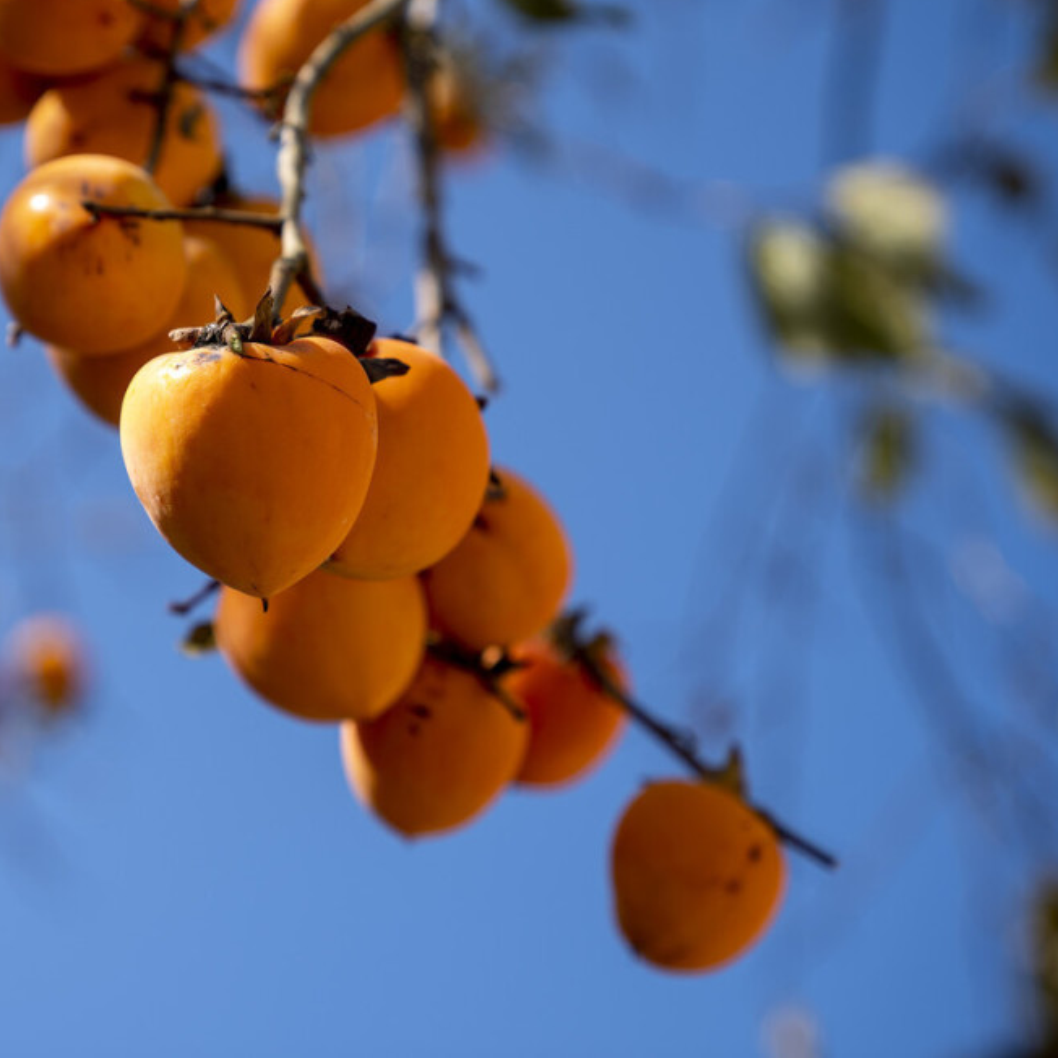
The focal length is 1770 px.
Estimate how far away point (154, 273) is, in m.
0.424
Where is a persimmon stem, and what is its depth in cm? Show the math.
Location: (669, 731)
Endpoints: (552, 630), (834, 867)
Apparent span = √((834 − 552)² + (867 − 630)²) = 368 px
Real span ≈ 10.3 cm
Distance from the camera = focal length × real span / apparent span = 1770 × 10.3 / 368 = 49.5 cm
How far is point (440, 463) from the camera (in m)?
0.397
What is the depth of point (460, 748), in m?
0.465
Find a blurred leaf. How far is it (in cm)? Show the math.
Location: (886, 453)
Endpoints: (880, 502), (893, 404)
Apparent span = √((893 − 880)² + (502 − 404)²) = 99 px
Real span ≈ 5.0 cm
Distance from the camera = focal length × real span / apparent span = 1770 × 5.0 / 99 = 89.4 cm
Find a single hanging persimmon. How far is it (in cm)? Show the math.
Location: (250, 453)
Endpoints: (179, 352), (322, 563)
Apparent span = √((322 − 179)² + (563 − 352)²) = 255 px
Real span ≈ 5.3 cm
Distance from the camera = focal length × real span / apparent span = 1770 × 5.3 / 255 = 36.8 cm
